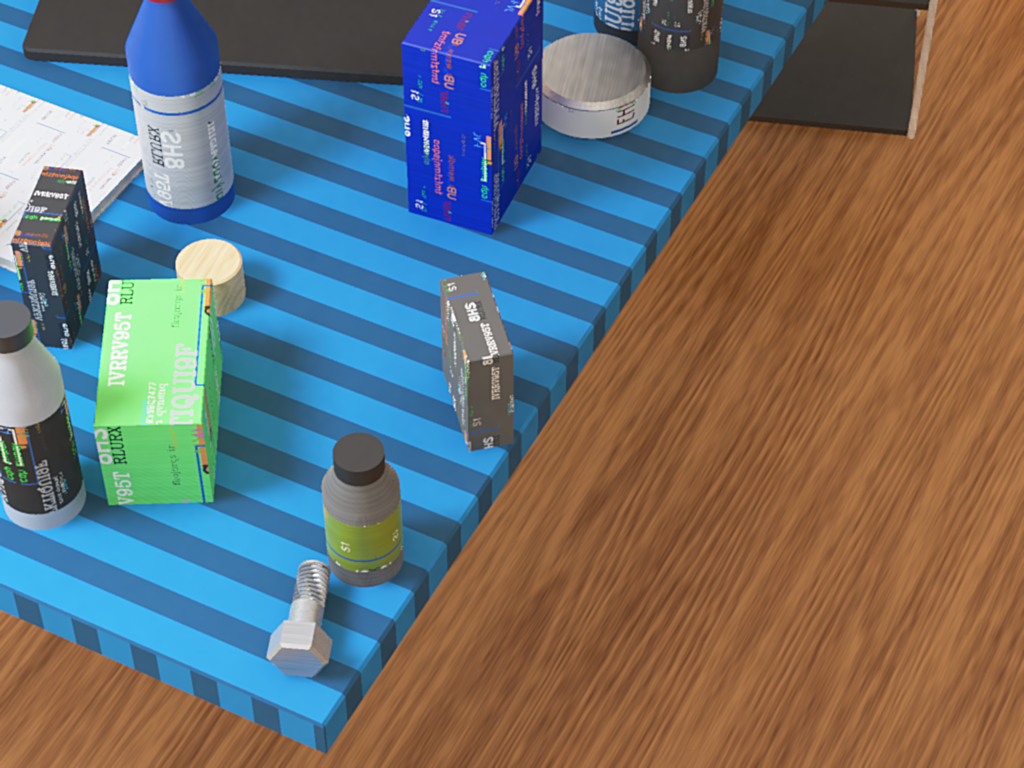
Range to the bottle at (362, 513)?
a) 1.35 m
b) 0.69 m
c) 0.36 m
a
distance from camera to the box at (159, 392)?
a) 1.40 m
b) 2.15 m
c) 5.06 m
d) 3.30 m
a
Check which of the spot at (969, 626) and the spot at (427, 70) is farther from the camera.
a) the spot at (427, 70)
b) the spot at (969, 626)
b
